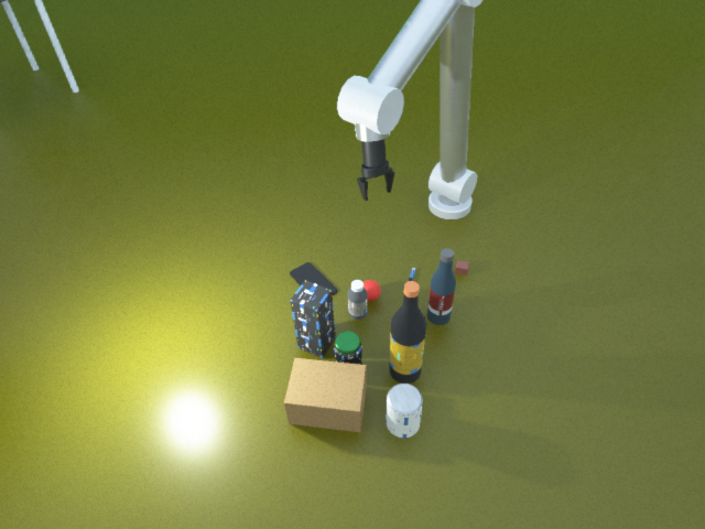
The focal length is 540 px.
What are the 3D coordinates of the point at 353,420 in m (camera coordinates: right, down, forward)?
(0.001, 0.336, 1.158)

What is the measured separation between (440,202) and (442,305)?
1.504ft

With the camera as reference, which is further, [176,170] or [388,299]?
[176,170]

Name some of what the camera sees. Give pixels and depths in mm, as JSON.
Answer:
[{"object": "bottle", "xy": [442, 290], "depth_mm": 1301}, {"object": "can", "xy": [403, 410], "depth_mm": 1108}, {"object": "jar", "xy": [348, 348], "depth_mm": 1199}, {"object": "box", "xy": [326, 395], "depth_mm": 1156}]

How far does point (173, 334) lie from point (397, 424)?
63.7cm

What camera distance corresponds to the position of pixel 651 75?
227.0cm

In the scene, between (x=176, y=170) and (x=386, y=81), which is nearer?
(x=386, y=81)

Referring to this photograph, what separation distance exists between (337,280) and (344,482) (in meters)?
0.57

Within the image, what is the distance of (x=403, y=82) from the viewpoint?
46.14 inches

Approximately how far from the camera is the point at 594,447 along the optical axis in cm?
116.2

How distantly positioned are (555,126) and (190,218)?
136.3 centimetres

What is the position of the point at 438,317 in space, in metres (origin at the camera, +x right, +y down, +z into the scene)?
(0.218, 0.136, 1.376)

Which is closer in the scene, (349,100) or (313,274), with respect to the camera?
(349,100)

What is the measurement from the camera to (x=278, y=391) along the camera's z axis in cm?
126.8

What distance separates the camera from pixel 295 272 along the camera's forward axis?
152.8 cm

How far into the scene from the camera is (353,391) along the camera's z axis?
3.807 ft

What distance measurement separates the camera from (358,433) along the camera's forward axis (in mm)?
1191

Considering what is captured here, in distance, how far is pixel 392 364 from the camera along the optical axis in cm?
125.1
